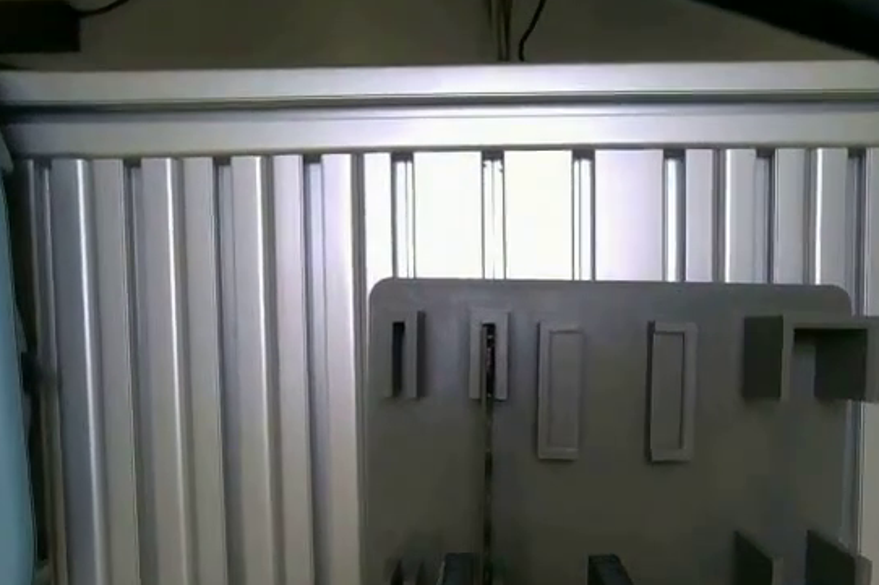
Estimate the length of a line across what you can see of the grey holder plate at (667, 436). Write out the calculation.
Real size ≈ 21.0 cm
Edge pixels: (365, 509), (844, 515)
Apparent size = √((844 − 365)² + (515 − 509)²) = 479 px
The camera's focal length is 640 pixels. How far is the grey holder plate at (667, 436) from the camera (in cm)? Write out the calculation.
Distance from the camera = focal length × real size ÷ apparent size = 640 × 21.0 ÷ 479 = 28.1 cm
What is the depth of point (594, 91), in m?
0.276
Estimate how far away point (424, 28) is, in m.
1.093
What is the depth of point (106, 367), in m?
0.284
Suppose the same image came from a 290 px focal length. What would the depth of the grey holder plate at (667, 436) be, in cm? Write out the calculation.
Distance from the camera = focal length × real size ÷ apparent size = 290 × 21.0 ÷ 479 = 12.7 cm
